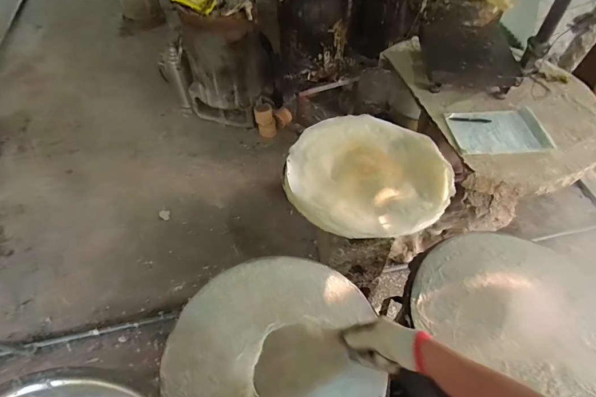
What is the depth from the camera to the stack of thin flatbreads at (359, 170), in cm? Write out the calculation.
Edges: (282, 176), (454, 176)
True size parallel to the image plane ≈ 42.3 cm
Apparent size = 454 - 282 = 172 px
Focal length ≈ 340 px
Depth = focal length × true size / apparent size = 340 × 42.3 / 172 = 83.6 cm
